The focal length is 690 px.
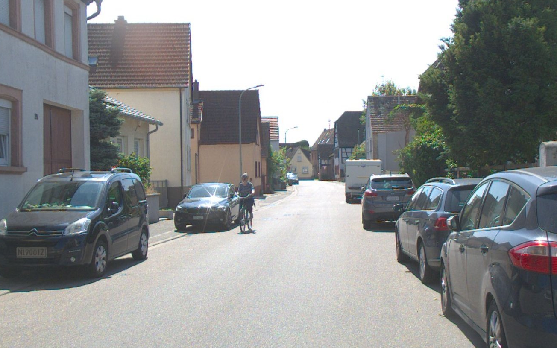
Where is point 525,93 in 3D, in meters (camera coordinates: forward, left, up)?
(16.71, -5.95, 1.85)

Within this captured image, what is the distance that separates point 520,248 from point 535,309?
48cm

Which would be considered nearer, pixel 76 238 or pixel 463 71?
pixel 76 238

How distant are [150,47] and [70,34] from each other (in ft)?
76.3

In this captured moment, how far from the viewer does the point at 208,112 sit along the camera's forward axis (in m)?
60.3

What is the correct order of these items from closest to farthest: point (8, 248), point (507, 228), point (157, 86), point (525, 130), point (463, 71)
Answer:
1. point (507, 228)
2. point (8, 248)
3. point (525, 130)
4. point (463, 71)
5. point (157, 86)

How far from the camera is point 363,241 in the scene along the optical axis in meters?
17.3

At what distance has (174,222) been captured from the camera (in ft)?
87.7

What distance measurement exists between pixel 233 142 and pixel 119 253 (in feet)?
150

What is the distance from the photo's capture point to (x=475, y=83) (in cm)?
1769

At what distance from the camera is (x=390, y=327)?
721cm

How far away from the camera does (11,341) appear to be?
22.6 feet

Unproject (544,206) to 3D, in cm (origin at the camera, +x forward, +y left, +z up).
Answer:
(503, -193, -22)

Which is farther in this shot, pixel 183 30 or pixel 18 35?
pixel 183 30

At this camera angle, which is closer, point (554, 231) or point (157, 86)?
point (554, 231)

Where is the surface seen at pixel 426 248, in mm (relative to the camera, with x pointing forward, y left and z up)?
(10485, -2242, -1081)

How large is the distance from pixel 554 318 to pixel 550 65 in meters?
13.4

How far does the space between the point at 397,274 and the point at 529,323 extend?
6473 mm

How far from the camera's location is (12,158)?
48.9 feet

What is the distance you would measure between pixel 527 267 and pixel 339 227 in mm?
17117

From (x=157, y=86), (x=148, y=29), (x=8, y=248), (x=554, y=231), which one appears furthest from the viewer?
(x=148, y=29)

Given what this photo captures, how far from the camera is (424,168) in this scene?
27167mm

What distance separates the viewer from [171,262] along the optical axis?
13630 mm
